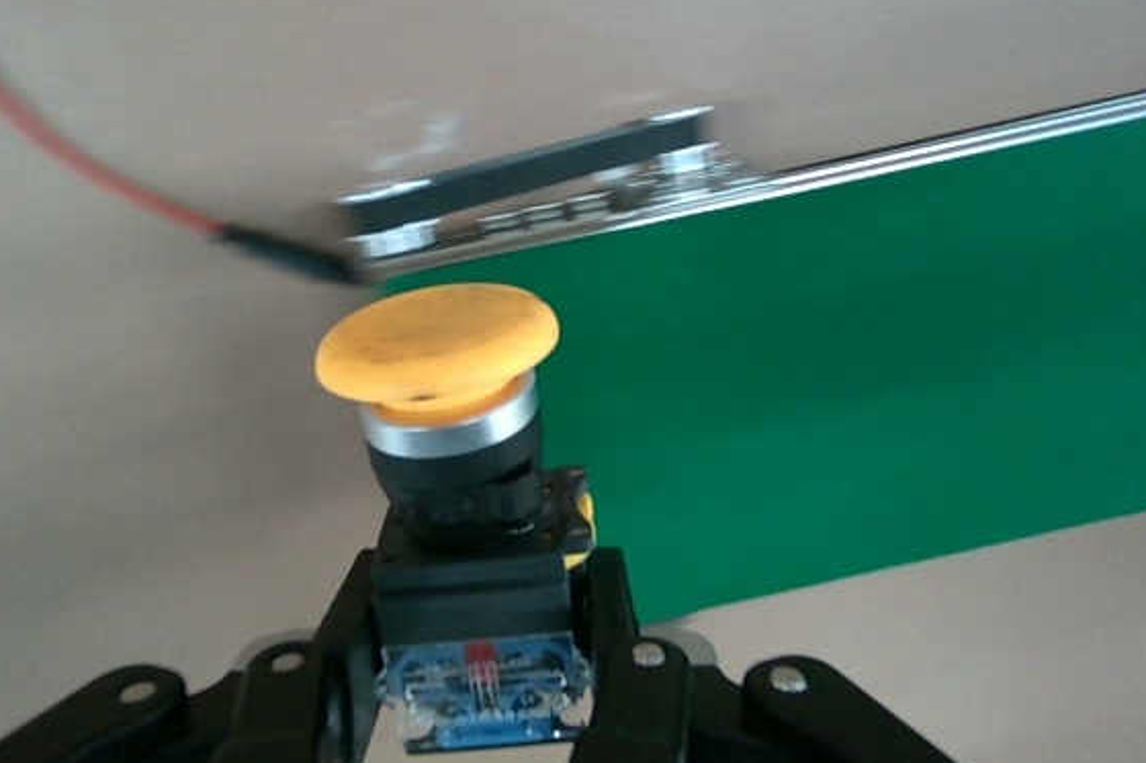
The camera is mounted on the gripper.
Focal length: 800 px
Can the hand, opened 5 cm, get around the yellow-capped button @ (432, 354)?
yep
